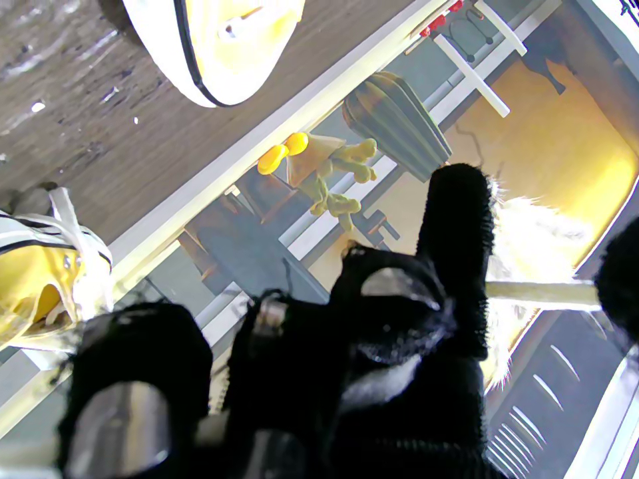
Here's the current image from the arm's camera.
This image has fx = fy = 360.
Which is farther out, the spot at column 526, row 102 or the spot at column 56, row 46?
The farther one is the spot at column 526, row 102.
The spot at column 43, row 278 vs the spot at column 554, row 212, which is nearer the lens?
Going with the spot at column 43, row 278.
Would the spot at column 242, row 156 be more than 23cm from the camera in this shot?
Yes.
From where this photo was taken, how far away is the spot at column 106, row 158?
Looks like 24.5cm.
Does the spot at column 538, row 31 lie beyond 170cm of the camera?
No.
